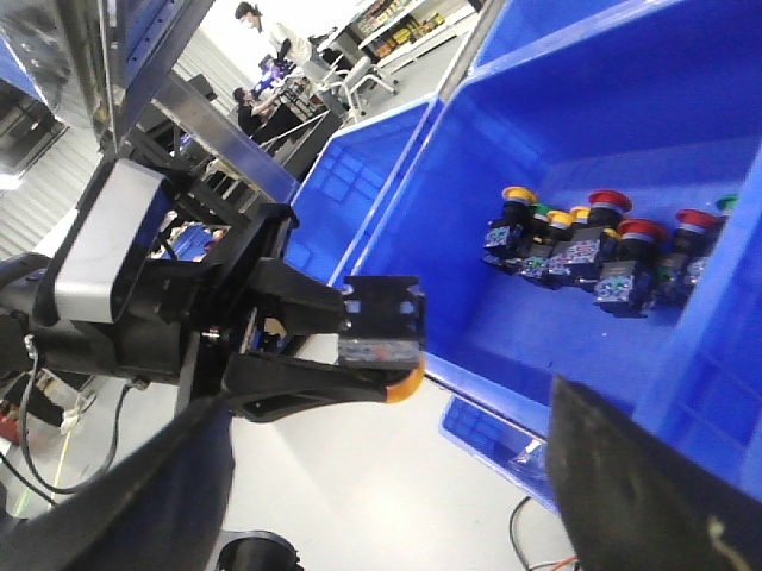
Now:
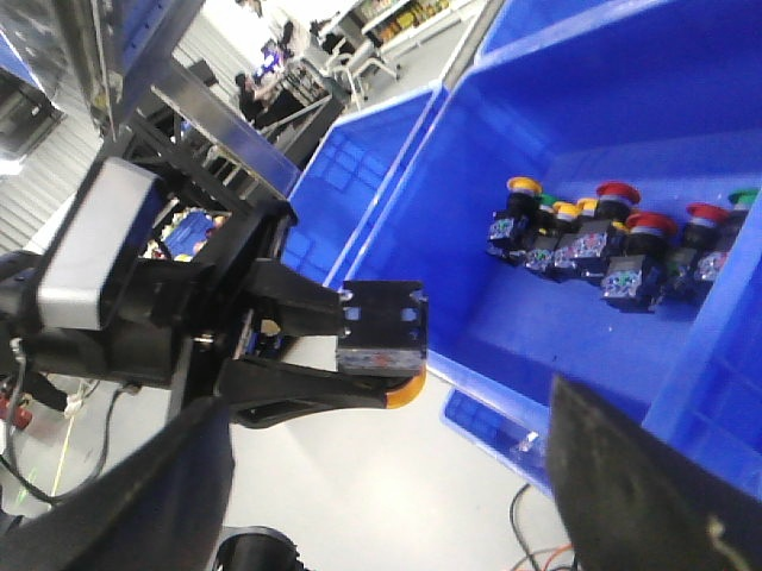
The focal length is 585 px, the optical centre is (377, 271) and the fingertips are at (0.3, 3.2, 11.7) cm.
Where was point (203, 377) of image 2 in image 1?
[210, 371]
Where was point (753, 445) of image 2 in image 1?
[740, 439]
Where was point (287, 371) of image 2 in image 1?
[290, 365]
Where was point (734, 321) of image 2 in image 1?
[718, 319]
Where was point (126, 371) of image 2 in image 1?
[136, 366]
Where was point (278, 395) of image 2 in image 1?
[282, 388]
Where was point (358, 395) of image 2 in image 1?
[359, 388]
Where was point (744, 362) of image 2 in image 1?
[730, 357]
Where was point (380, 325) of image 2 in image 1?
[379, 317]
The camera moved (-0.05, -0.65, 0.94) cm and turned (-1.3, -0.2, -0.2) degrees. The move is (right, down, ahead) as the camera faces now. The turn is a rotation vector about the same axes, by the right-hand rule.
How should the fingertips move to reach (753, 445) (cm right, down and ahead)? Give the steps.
Match in image 1: (740, 439)
Lens distortion: small
Without the rotation = (740, 439) rotated by (1.3, 0.2, 0.2) degrees = (740, 426)
Disparity in y = 426 − 445 = -19 px
Pixels from centre = 426 − 271 = 155 px
Depth = (focal length × move down − pixels from centre × move ahead) / disparity = (585 × (-0.65) − 155 × 0.94) / (-19) = (-380.25 − 145.7) / (-19) = -525.95 / (-19) = 27.7 cm
Right of the camera ≈ 17.6 cm
Down from the camera ≈ 8.1 cm
Offset = (right, down, depth) − fingertips = (17.6, 8.1, 27.7) − (0.3, 3.2, 11.7) = (17.3, 4.9, 16.0) cm
Would the fingertips close on that exact spot? no
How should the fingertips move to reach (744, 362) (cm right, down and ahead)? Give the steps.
Match in image 1: (730, 357)
Lens distortion: small
Without the rotation = (730, 357) rotated by (1.3, 0.2, 0.2) degrees = (731, 345)
Disparity in y = 345 − 362 = -17 px
Pixels from centre = 345 − 271 = 74 px
Depth = (focal length × move down − pixels from centre × move ahead) / disparity = (585 × (-0.65) − 74 × 0.94) / (-17) = (-380.25 − 69.56) / (-17) = -449.81 / (-17) = 26.5 cm
Right of the camera ≈ 16.4 cm
Down from the camera ≈ 4.1 cm
Offset = (right, down, depth) − fingertips = (16.4, 4.1, 26.5) − (0.3, 3.2, 11.7) = (16.1, 0.9, 14.8) cm
Would the fingertips close on that exact spot? no
